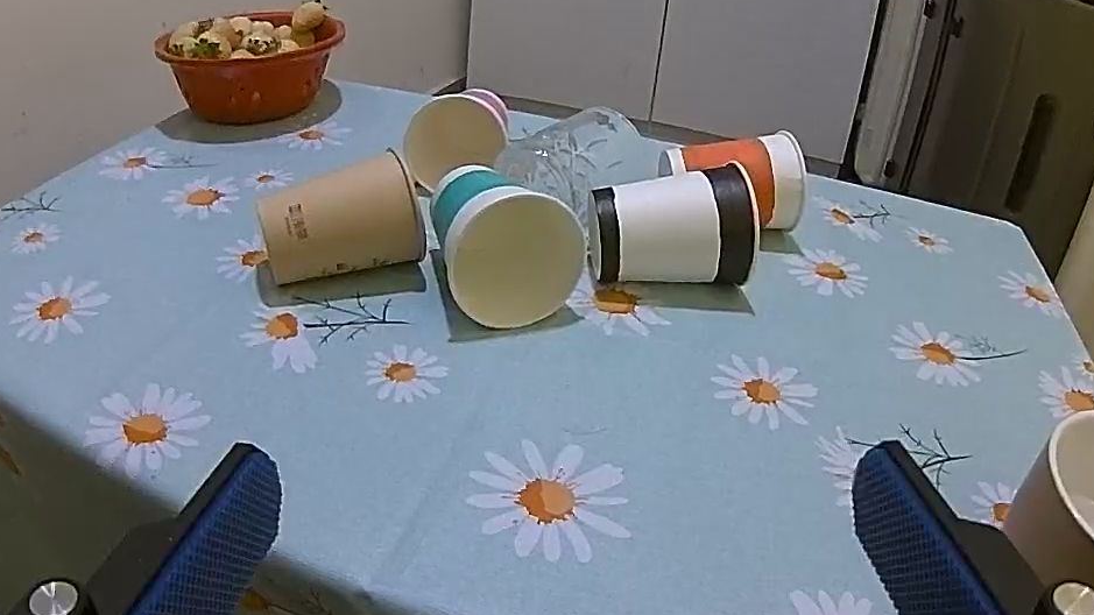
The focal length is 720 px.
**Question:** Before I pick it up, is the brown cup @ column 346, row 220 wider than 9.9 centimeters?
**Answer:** no

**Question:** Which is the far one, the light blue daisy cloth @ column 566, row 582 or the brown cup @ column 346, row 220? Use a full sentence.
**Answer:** Of the light blue daisy cloth @ column 566, row 582 and the brown cup @ column 346, row 220, the one with the larger depth is the brown cup.

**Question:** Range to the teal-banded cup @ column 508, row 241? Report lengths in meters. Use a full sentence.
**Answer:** From where the picture was taken, the teal-banded cup @ column 508, row 241 is about 0.361 meters away.

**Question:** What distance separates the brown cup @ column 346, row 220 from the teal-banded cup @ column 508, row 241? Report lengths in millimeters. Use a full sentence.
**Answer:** The brown cup @ column 346, row 220 and the teal-banded cup @ column 508, row 241 are 93 millimeters apart.

